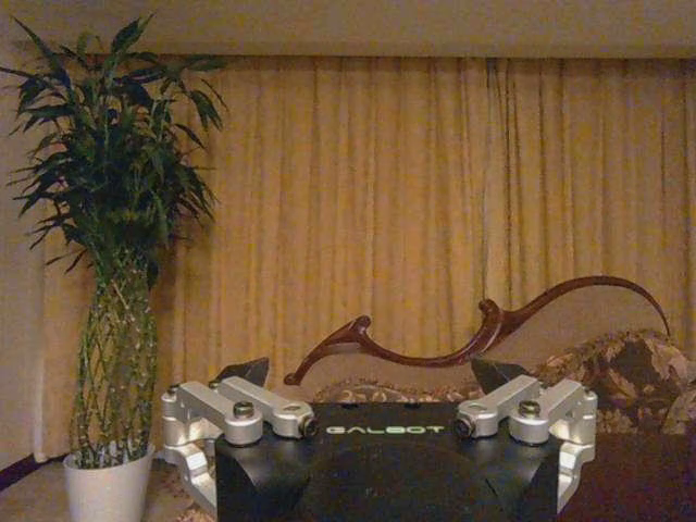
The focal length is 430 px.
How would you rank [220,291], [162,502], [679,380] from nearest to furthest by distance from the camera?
[679,380] → [162,502] → [220,291]

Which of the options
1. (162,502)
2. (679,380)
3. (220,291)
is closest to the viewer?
(679,380)

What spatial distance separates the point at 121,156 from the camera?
1636mm

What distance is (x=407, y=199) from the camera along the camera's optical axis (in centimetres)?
241.9

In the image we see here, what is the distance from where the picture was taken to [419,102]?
244.4 cm

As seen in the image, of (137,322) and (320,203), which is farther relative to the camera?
(320,203)

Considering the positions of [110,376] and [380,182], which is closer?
[110,376]

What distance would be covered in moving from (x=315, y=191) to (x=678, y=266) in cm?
210.7

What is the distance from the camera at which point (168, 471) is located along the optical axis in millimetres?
2165

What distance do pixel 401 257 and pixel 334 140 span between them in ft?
2.50

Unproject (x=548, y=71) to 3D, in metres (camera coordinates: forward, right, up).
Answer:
(2.470, 1.161, 1.134)

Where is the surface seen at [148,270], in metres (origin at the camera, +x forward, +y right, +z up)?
(1.943, -0.914, -0.019)

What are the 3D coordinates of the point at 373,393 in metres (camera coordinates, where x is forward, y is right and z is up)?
(1.607, 0.092, -0.478)

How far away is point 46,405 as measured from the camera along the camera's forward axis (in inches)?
92.46

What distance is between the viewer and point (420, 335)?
242.1 cm

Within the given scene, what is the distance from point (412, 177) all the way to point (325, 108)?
25.01 inches

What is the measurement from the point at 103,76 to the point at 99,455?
1.51m

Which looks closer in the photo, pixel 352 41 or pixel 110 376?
pixel 110 376

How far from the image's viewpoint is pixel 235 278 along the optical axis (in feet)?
7.89

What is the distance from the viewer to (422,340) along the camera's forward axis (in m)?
2.42

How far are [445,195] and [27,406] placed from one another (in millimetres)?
2556

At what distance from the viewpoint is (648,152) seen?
244.7 centimetres

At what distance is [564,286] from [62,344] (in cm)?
261.7
